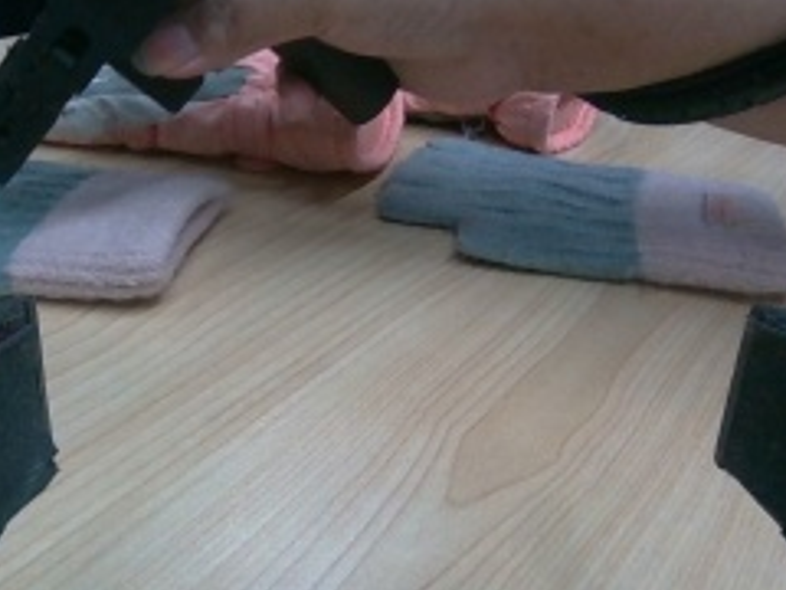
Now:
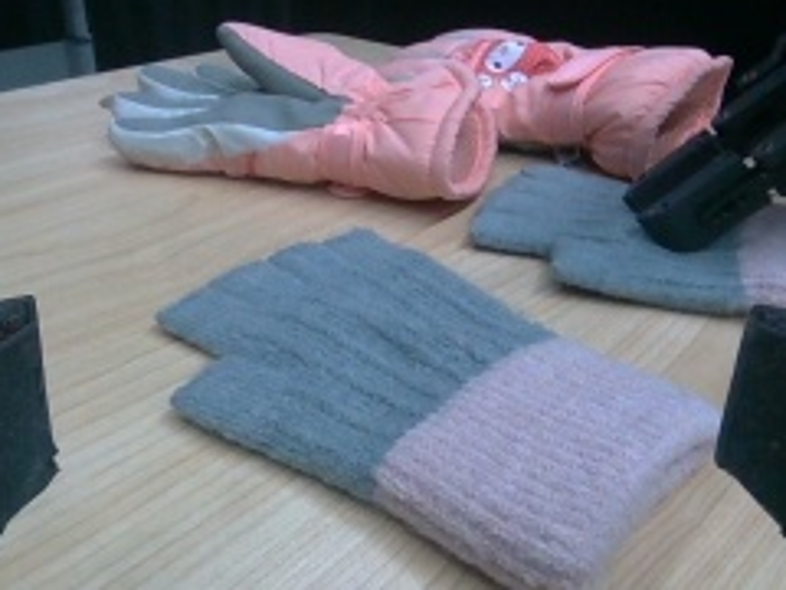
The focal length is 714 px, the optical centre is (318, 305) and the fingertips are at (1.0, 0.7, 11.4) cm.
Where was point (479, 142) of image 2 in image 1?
[386, 114]
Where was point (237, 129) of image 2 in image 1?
[137, 100]
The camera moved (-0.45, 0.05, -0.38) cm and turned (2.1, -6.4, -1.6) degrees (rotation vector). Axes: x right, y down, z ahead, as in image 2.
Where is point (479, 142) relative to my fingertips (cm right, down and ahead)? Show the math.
Same point in image 1: (386, 114)
Lens distortion: small
Corrected for the turn = (386, 114) rotated by (-2.1, 6.4, 1.6) degrees = (472, 142)
Shift in x = 472 − 479 = -7 px, too small to triangulate
Depth ≈ 32.0 cm
Right of the camera = (x − centre x) × depth / focal length = (479 − 318) × 32.0 / 714 = 7.2 cm
Down from the camera = (y − centre y) × depth / focal length = (142 − 305) × 32.0 / 714 = -7.3 cm
Offset = (right, down, depth) − fingertips = (7.2, -7.3, 32.0) − (1.0, 0.7, 11.4) = (6.2, -8.0, 20.6) cm
Between the fingers? no
